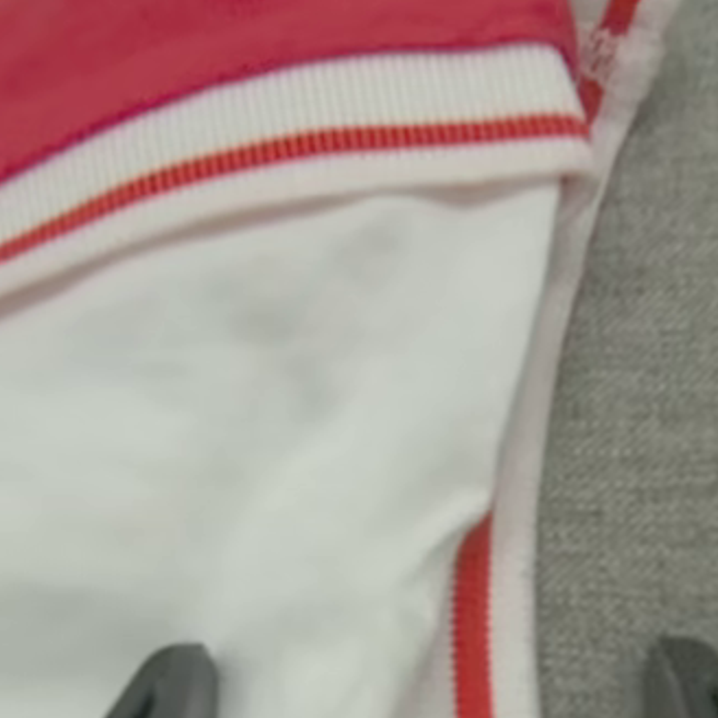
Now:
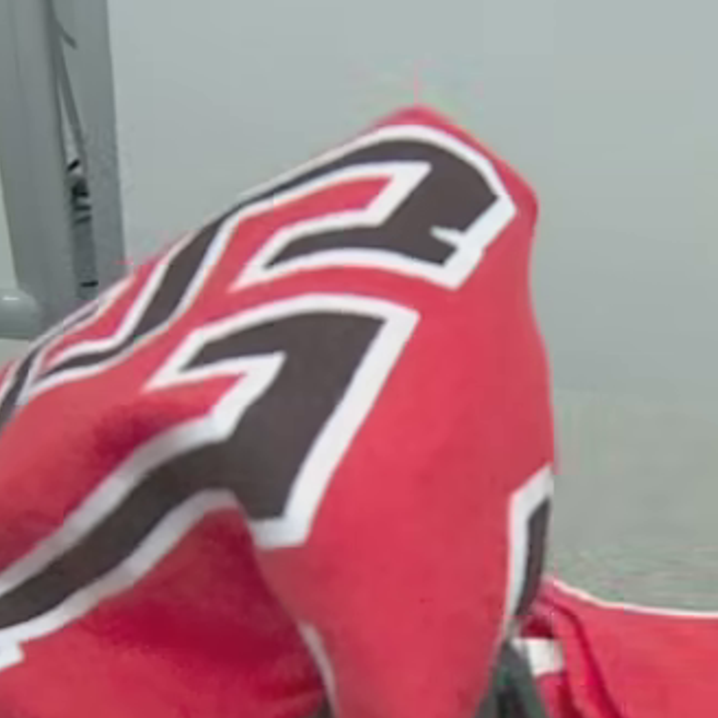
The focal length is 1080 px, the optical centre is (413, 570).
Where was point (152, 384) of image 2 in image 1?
moved
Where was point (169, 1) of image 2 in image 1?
out of view
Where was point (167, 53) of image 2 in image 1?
out of view
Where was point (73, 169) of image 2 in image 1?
out of view
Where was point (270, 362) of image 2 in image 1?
moved
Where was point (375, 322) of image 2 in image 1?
moved
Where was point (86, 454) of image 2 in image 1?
moved
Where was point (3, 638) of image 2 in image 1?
moved
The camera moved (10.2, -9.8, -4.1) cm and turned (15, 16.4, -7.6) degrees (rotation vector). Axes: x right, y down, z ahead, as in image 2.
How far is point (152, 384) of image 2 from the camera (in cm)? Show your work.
In image 1: it moved, so can't triangulate
Estimated depth ≈ 9.6 cm
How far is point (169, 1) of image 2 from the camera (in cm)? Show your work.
In image 1: out of view, so can't triangulate
Estimated depth ≈ 56.8 cm
